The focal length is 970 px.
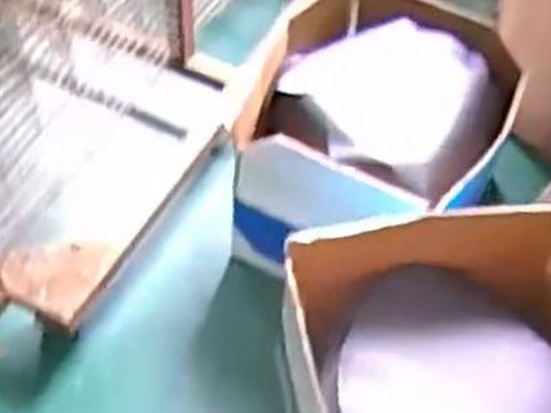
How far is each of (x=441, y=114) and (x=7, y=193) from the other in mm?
710

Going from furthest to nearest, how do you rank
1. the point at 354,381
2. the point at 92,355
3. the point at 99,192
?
1. the point at 99,192
2. the point at 92,355
3. the point at 354,381

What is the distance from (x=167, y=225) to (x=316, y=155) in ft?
1.131

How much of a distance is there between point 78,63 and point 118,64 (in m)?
0.134

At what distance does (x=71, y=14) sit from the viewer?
157.3 centimetres

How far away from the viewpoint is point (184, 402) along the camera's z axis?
60.96 inches

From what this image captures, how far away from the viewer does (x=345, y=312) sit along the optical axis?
140.1 cm

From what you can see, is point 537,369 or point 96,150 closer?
point 537,369

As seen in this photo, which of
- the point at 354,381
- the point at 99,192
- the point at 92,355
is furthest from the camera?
the point at 99,192

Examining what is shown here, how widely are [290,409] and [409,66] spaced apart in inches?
24.21

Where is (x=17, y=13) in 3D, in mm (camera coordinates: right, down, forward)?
(-376, -281, 1430)

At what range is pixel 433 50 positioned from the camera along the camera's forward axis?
1691mm

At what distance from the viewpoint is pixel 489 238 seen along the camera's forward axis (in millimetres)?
1434

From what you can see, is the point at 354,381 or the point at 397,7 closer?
the point at 354,381

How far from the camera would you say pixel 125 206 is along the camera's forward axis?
182.0 cm

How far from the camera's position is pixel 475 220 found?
1413 mm

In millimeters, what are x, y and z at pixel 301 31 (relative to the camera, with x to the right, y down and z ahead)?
(46, -310, 1736)

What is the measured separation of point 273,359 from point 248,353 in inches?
1.69

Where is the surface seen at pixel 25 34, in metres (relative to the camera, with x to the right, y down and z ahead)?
(-0.375, -0.258, 1.473)

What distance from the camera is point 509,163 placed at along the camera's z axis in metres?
1.865

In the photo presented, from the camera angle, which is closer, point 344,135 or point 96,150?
point 344,135

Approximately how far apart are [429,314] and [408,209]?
16.2 cm

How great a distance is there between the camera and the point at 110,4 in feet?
5.456
